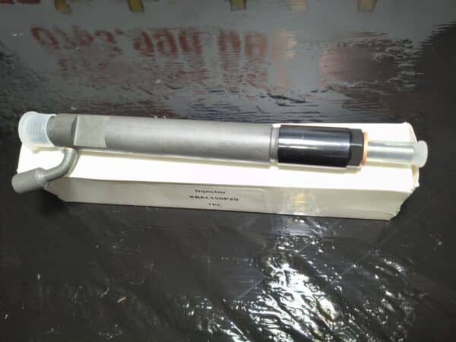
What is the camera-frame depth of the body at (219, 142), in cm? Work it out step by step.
Opposite edges: (19, 125), (414, 152)
Actual size parallel to the image plane ~ 23.1 cm
Size in pixels = sqrt((414 - 19)**2 + (152 - 125)**2) = 396 px
Focal length ~ 340 px
Depth = focal length * actual size / size in pixels = 340 * 23.1 / 396 = 19.8 cm
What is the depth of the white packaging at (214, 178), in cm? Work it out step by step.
Opposite edges: (15, 170), (419, 170)
Actual size parallel to the image plane ~ 27.1 cm
Size in pixels = 419 - 15 = 404 px
Depth = focal length * actual size / size in pixels = 340 * 27.1 / 404 = 22.8 cm
